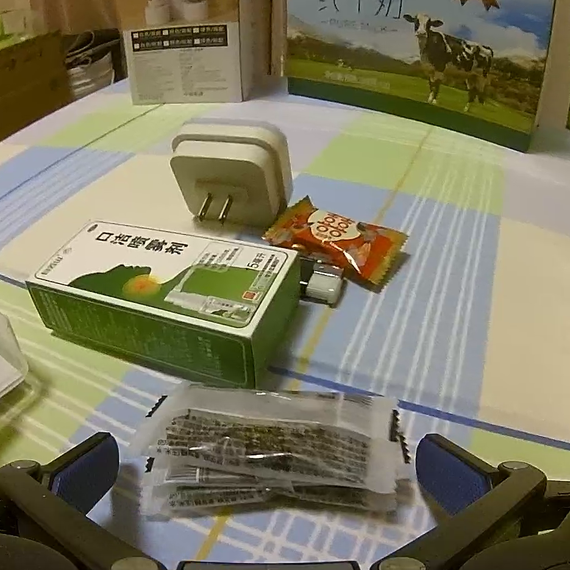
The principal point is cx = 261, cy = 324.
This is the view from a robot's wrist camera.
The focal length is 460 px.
1. camera frame is x forward, y left, z up. where is the white charger plug, in m?
[0.226, 0.019, 0.083]
